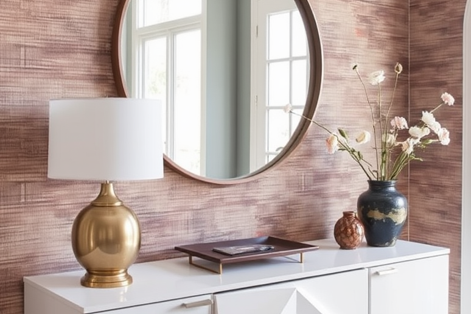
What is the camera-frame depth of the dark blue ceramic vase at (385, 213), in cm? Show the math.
Edges: (382, 180), (382, 246)
True size across the view ≈ 26.6 cm
Size in pixels = 246 − 180 = 66 px
Focal length ≈ 720 px
Depth = focal length × true size ÷ size in pixels = 720 × 26.6 ÷ 66 = 290.2 cm
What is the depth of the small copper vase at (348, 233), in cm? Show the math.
Edges: (348, 211), (348, 249)
True size across the view ≈ 15.3 cm
Size in pixels = 249 − 211 = 38 px
Depth = focal length × true size ÷ size in pixels = 720 × 15.3 ÷ 38 = 289.9 cm
